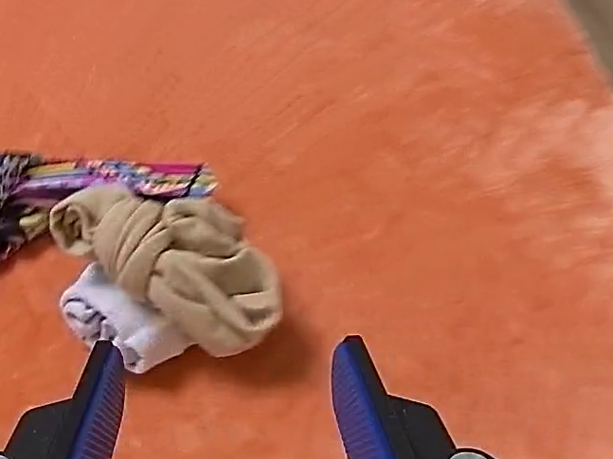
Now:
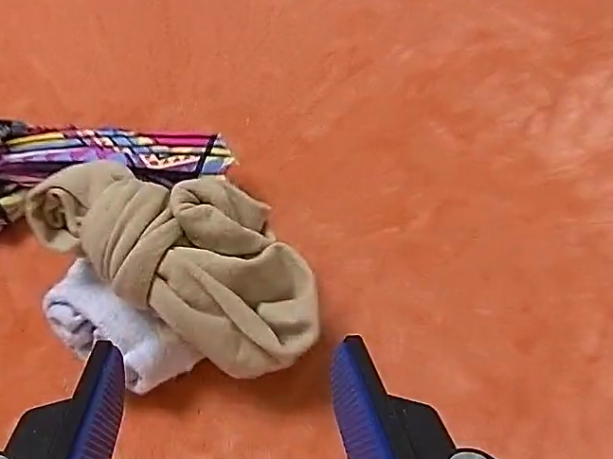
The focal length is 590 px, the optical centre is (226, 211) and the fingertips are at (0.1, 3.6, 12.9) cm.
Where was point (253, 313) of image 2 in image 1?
[229, 301]
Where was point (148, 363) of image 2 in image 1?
[146, 345]
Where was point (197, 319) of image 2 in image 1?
[185, 306]
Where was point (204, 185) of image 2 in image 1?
[191, 203]
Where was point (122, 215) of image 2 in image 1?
[126, 226]
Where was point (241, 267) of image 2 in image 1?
[219, 266]
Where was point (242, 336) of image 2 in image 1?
[220, 320]
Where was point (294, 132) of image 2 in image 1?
[268, 162]
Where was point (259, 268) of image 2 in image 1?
[233, 266]
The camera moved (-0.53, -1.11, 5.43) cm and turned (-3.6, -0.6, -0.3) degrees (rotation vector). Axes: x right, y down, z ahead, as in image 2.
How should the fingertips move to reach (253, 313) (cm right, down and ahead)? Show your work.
In image 1: (229, 301)
Lens distortion: small
With the camera's turn undone = (229, 301) rotated by (3.6, 0.6, 0.3) degrees = (235, 263)
Disparity in y = 263 − 313 = -50 px
Pixels from centre = 263 − 211 = 52 px
Depth = (focal length × move down − pixels from centre × move ahead) / disparity = (590 × (-1.11) − 52 × 5.43) / (-50) = (-654.9 − 282.36) / (-50) = -937.26 / (-50) = 18.7 cm
Right of the camera = (x − centre x) × depth / focal length = (253 − 226) × 18.7 / 590 = 0.9 cm
Down from the camera = (y − centre y) × depth / focal length = (313 − 211) × 18.7 / 590 = 3.2 cm
Offset = (right, down, depth) − fingertips = (0.9, 3.2, 18.7) − (0.1, 3.6, 12.9) = (0.8, -0.4, 5.8) cm
Would closing now pinch that exact spot? no
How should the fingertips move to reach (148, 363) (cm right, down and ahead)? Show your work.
In image 1: (146, 345)
Lens distortion: small
With the camera's turn undone = (146, 345) rotated by (3.6, 0.6, 0.3) degrees = (153, 306)
Disparity in y = 306 − 363 = -57 px
Pixels from centre = 306 − 211 = 95 px
Depth = (focal length × move down − pixels from centre × move ahead) / disparity = (590 × (-1.11) − 95 × 5.43) / (-57) = (-654.9 − 515.85) / (-57) = -1170.75 / (-57) = 20.5 cm
Right of the camera ≈ -2.8 cm
Down from the camera ≈ 5.5 cm
Offset = (right, down, depth) − fingertips = (-2.8, 5.5, 20.5) − (0.1, 3.6, 12.9) = (-2.9, 1.9, 7.6) cm
Would closing now pinch that exact spot? no
